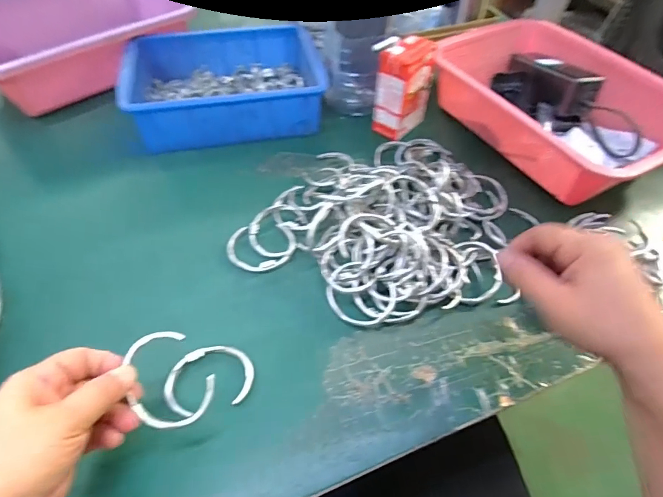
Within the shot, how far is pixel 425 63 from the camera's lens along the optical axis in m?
0.473

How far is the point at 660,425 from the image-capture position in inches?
9.21

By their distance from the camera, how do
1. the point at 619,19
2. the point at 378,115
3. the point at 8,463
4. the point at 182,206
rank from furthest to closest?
the point at 619,19
the point at 378,115
the point at 182,206
the point at 8,463

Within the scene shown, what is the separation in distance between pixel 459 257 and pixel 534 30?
382 mm

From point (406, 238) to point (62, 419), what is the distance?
0.943 ft

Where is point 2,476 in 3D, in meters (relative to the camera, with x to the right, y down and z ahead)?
(-0.166, 0.115, 0.200)

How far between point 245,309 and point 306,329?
0.061m

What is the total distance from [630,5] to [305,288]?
1.625 metres

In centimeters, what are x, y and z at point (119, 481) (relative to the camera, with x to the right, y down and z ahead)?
(-15.7, 17.2, 29.3)

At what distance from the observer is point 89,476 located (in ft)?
0.953

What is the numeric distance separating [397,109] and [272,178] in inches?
6.96

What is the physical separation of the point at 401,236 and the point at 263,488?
235 mm

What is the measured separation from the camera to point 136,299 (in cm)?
37.5

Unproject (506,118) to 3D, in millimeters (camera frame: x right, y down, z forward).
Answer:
(206, -152, 466)

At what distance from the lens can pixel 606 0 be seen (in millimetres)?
1432

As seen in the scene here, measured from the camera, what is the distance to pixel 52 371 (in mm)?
254

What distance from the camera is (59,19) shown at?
615mm

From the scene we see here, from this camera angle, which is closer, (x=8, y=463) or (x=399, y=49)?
(x=8, y=463)

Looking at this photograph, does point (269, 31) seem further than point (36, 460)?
Yes

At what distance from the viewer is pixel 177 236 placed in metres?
0.422

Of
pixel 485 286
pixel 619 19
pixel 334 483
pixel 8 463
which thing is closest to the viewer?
pixel 8 463

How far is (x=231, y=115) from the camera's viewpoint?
1.573ft

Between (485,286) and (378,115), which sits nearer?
(485,286)
